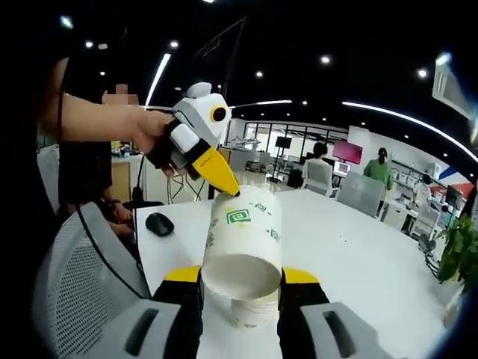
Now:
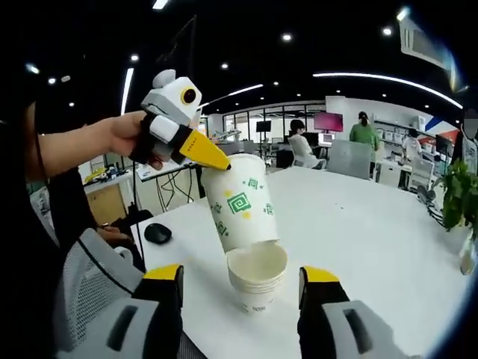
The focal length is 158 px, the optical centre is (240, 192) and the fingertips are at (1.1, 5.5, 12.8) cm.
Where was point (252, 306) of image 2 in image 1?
[244, 322]
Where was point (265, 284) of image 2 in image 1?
[261, 305]
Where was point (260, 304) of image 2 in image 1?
[252, 321]
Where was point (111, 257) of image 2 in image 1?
[107, 237]
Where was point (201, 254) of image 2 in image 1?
[199, 255]
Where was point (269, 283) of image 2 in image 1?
[265, 305]
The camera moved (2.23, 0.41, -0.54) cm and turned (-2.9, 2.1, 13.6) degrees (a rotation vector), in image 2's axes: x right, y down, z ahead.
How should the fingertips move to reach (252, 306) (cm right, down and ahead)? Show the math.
Match in image 1: (244, 322)
Lens distortion: too large to triangulate
Depth ~ 17.2 cm
Right of the camera ~ 1.6 cm
Down from the camera ~ 15.3 cm
From the fingertips = (right, down, depth) - fingertips = (1.6, 15.3, 17.2) - (1.1, 5.5, 12.8) = (0.5, 9.8, 4.4) cm
Would closing now pinch that exact spot? no
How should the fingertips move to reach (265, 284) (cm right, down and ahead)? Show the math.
Match in image 1: (261, 305)
Lens distortion: too large to triangulate
Depth ~ 14.7 cm
Right of the camera ~ 2.7 cm
Down from the camera ~ 9.9 cm
From the fingertips = (right, down, depth) - fingertips = (2.7, 9.9, 14.7) - (1.1, 5.5, 12.8) = (1.6, 4.4, 1.9) cm
Would closing now pinch that exact spot? no
